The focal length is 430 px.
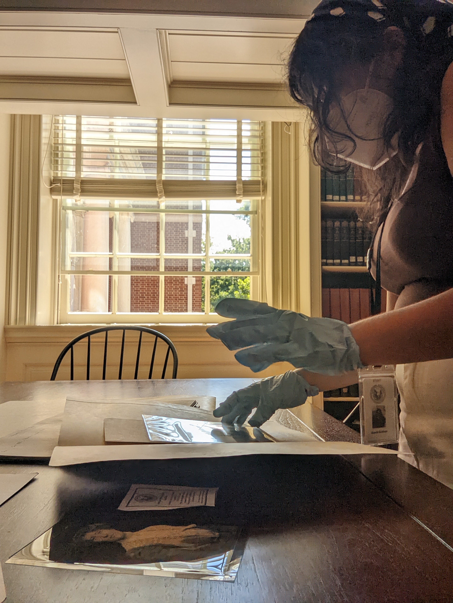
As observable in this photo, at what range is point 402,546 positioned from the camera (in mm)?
352

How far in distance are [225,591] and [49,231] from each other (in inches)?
122

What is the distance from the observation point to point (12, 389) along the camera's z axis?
1335mm

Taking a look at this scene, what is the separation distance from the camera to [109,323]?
2.98 meters

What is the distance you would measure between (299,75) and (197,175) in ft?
7.09

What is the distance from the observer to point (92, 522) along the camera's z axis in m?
0.40

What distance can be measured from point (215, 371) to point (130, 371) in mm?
536

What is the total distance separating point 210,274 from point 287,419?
2226mm

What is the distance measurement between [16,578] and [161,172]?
3.02m

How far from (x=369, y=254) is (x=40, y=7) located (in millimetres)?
1864

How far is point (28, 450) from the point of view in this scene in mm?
655

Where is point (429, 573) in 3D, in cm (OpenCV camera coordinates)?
(15, 20, 31)

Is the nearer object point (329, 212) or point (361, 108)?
point (361, 108)

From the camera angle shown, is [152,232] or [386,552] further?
[152,232]

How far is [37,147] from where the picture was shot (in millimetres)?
2926

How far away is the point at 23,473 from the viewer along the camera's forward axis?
0.55 metres

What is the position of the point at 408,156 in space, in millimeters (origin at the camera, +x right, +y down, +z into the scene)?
(375, -298, 885)

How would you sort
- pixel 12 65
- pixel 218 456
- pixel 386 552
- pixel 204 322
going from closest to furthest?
1. pixel 386 552
2. pixel 218 456
3. pixel 12 65
4. pixel 204 322

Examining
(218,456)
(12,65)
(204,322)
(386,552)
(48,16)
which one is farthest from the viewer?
(204,322)

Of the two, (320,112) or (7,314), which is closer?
(320,112)

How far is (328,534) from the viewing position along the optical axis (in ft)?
1.23

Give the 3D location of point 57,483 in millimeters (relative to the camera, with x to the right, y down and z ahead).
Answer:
(-202, 219, 516)

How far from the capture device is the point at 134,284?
3.10 metres
